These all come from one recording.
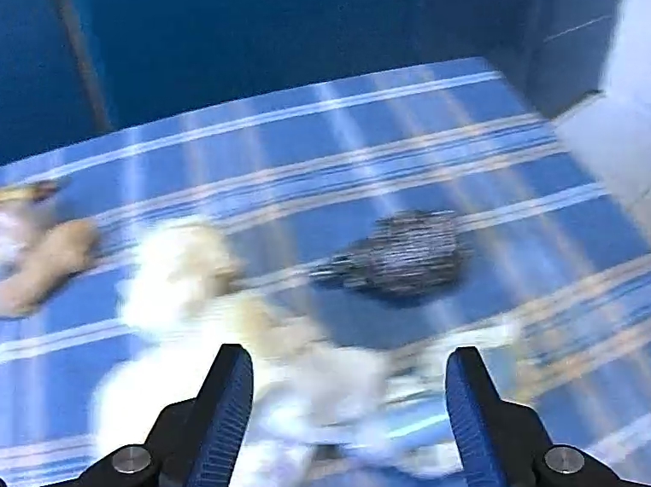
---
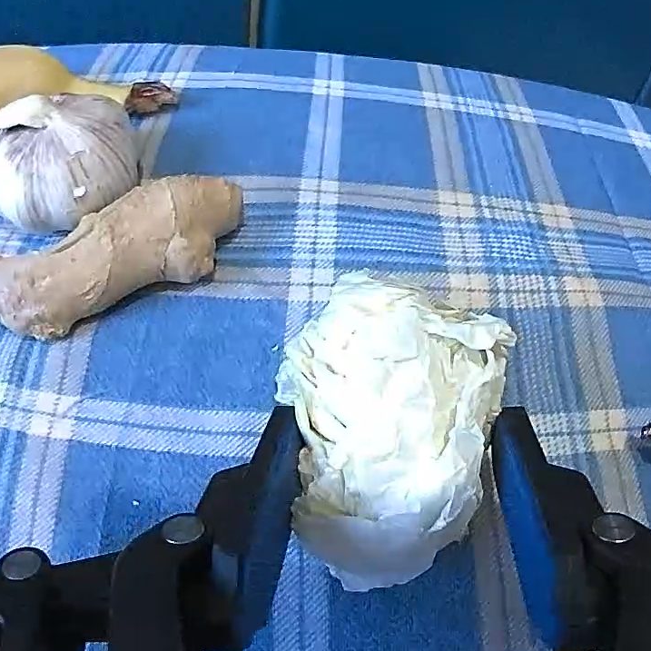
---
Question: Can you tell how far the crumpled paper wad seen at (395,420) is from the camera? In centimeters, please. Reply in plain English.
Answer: The depth at the crumpled paper wad seen at (395,420) is 9.9cm.

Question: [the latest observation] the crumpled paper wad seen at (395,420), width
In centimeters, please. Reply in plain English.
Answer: The real width of the crumpled paper wad seen at (395,420) is roughly 3.7cm.

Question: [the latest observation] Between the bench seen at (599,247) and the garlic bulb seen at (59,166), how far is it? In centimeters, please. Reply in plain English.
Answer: The 3D distance between the garlic bulb seen at (59,166) and the bench seen at (599,247) comes to 18.4cm.

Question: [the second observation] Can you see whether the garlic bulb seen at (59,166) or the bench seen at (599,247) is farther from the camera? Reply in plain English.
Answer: Of the garlic bulb seen at (59,166) and the bench seen at (599,247), the camera is farther from the bench.

